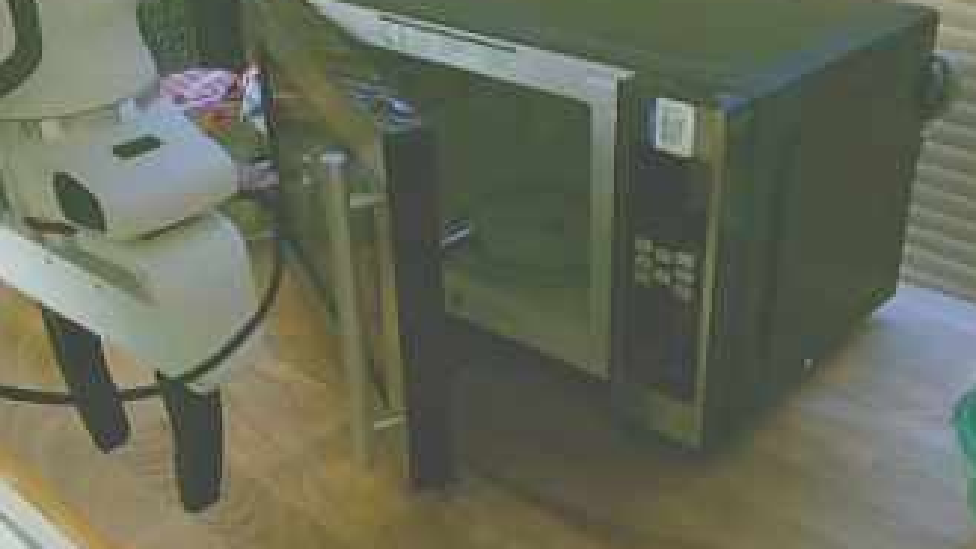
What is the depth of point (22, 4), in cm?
45.1
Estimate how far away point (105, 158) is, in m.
0.50
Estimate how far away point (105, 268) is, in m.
0.55
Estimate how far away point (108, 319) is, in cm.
56.1
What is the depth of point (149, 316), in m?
0.53
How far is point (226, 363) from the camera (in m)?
0.53
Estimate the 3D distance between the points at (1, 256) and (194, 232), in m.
0.17
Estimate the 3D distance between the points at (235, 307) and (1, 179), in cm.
11.6
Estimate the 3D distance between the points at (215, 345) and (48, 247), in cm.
12.2
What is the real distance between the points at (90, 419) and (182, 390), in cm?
11.9
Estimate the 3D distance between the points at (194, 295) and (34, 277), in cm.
14.4
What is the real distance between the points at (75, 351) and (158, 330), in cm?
12.2
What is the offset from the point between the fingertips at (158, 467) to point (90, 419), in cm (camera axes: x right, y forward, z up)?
-4.0, 0.6, 2.6
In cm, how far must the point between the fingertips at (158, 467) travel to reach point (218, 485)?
4.8
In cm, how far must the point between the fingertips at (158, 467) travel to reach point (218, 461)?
5.5
